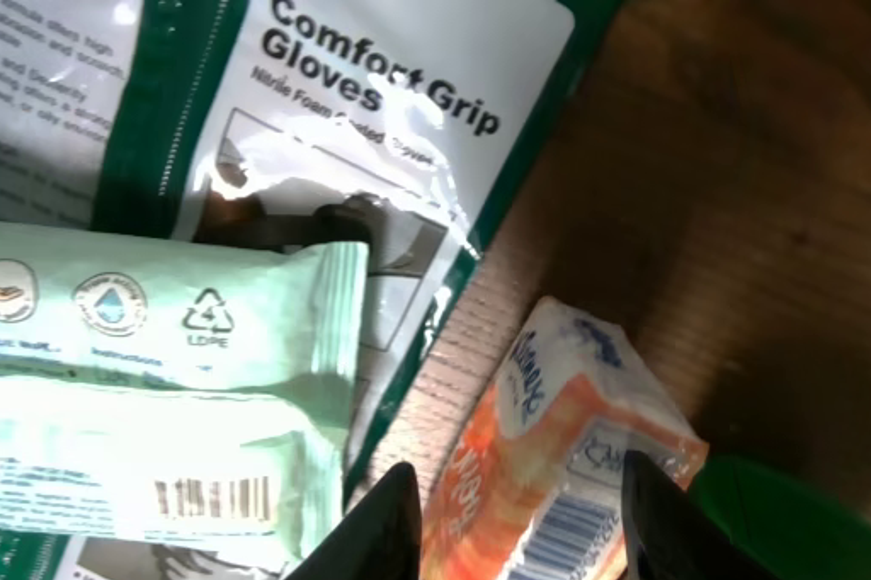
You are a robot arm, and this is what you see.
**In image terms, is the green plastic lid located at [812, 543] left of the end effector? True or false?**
false

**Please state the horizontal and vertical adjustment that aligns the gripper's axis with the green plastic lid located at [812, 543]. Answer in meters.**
right: 0.067 m, then down: 0.027 m

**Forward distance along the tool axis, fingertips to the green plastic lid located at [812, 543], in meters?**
approximately 0.016 m

